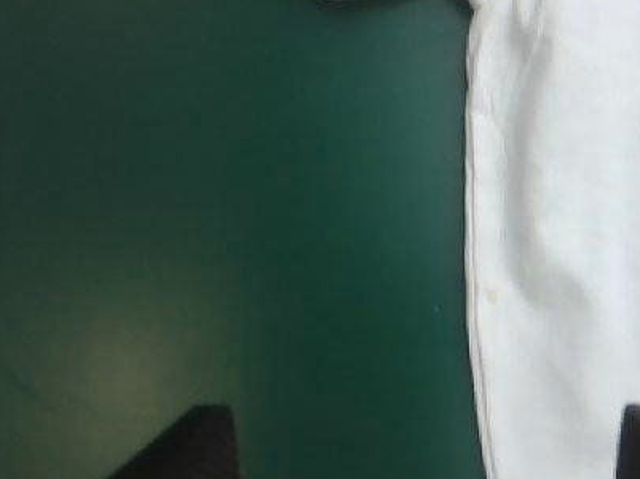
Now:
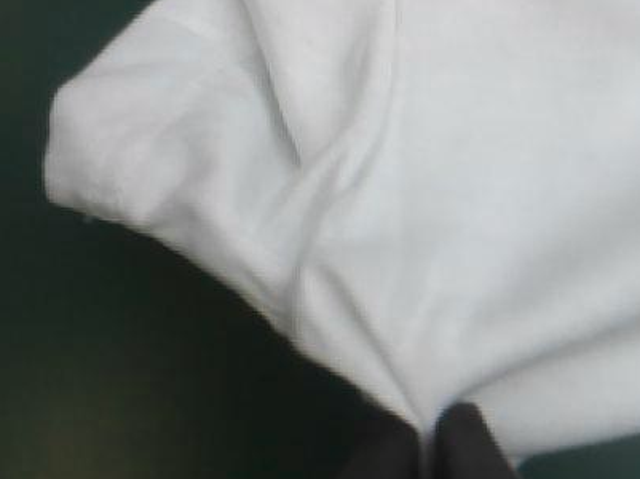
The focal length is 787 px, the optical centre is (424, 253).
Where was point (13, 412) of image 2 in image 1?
[250, 300]
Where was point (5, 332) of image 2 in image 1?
[250, 248]
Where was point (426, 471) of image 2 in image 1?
on the gripper
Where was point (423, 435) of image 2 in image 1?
on the gripper
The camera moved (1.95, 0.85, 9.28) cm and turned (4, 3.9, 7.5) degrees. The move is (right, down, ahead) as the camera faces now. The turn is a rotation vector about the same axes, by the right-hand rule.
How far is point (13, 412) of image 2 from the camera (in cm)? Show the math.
In image 1: (250, 300)
Lens distortion: small
With the camera's turn undone = (250, 300) rotated by (-4, -3.9, -7.5) degrees = (203, 383)
Shift in x = 203 - 13 = 190 px
Pixels from centre = 203 - 424 = -221 px
Depth = (focal length × move right - pixels from centre × move ahead) / shift = (787 × 1.95 - (-221) × 9.28) / 190 = (1534.65 - (-2050.88)) / 190 = 3585.53 / 190 = 18.9 cm
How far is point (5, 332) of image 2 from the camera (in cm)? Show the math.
In image 1: (250, 248)
Lens distortion: small
With the camera's turn undone = (250, 248) rotated by (-4, -3.9, -7.5) degrees = (197, 330)
Shift in x = 197 - 5 = 192 px
Pixels from centre = 197 - 424 = -227 px
Depth = (focal length × move right - pixels from centre × move ahead) / shift = (787 × 1.95 - (-227) × 9.28) / 192 = (1534.65 - (-2106.56)) / 192 = 3641.21 / 192 = 19.0 cm
